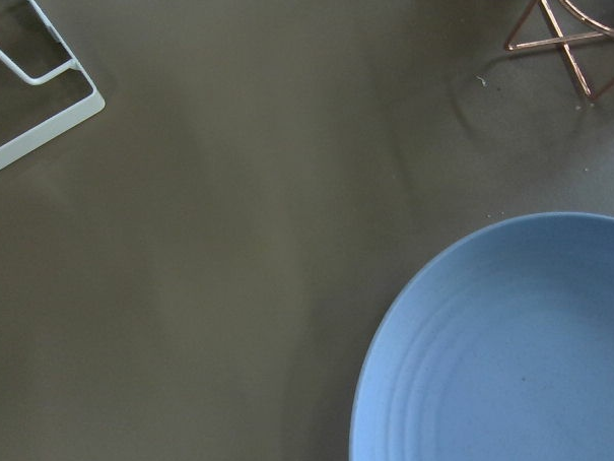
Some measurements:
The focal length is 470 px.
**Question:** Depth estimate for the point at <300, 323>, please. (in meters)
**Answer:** 0.247

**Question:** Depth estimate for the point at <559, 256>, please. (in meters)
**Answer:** 0.247

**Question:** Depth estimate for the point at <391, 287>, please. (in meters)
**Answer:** 0.254

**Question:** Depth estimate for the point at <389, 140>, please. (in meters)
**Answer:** 0.279

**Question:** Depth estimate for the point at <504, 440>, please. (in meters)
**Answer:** 0.228

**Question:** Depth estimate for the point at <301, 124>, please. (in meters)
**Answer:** 0.280

